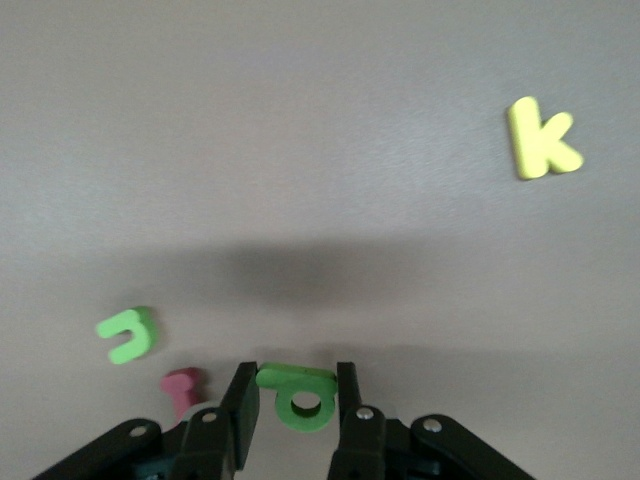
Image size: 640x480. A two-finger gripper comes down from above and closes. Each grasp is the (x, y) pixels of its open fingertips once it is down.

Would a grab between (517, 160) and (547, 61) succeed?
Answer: No

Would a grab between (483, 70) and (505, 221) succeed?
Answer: No

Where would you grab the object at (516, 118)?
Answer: [[488, 149], [596, 126]]

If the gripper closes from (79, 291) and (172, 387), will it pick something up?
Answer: No

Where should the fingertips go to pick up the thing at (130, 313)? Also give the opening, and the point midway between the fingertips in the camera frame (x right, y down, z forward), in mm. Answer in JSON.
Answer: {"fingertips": [[94, 351], [170, 315]], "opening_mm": 47, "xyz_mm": [-96, 46, 194]}

